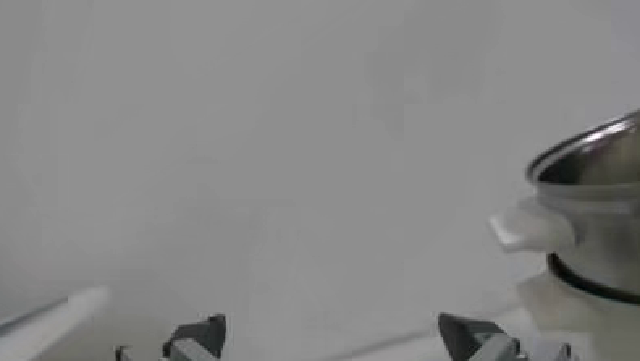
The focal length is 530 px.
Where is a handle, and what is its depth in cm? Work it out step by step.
Location: (532, 229)
Opposite edges: (490, 225), (571, 225)
Apparent span = 571 − 490 = 81 px
Physical span ≈ 5.9 cm
Distance from the camera = focal length × physical span ÷ apparent span = 530 × 5.9 ÷ 81 = 38.6 cm
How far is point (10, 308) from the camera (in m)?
0.79
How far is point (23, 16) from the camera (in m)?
0.72
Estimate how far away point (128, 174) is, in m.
0.74
